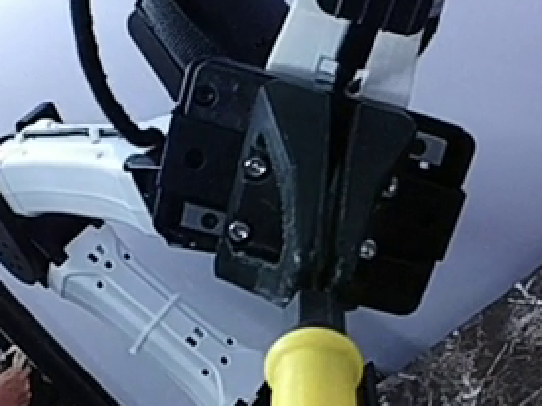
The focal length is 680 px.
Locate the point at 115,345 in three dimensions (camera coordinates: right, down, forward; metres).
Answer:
(-0.188, 0.168, 0.782)

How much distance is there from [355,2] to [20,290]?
0.67m

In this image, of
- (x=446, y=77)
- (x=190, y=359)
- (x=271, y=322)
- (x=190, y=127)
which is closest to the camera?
(x=190, y=127)

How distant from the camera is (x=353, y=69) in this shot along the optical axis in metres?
0.22

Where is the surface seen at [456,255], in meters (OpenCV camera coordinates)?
(0.202, 0.057, 0.718)

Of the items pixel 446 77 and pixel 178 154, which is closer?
pixel 178 154

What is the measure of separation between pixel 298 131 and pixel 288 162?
0.60 inches

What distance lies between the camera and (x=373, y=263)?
22.9 cm

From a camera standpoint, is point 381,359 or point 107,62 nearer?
point 107,62

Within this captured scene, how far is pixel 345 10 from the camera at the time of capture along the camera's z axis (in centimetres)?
20.1

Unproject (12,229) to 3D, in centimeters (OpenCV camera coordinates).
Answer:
(-20.4, 2.0, 50.8)

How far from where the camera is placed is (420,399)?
63.4 cm

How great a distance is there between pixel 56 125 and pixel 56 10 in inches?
9.47

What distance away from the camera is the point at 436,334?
0.74 meters

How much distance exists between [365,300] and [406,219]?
1.26 inches

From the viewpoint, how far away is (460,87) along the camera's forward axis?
677mm

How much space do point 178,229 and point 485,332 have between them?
0.49m

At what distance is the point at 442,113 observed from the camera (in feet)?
2.24

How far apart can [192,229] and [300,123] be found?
0.233 ft

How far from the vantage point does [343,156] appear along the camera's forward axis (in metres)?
0.19

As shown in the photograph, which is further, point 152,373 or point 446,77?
point 152,373

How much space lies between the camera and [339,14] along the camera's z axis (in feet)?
0.66

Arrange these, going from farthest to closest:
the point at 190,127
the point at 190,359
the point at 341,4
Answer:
the point at 190,359 → the point at 190,127 → the point at 341,4
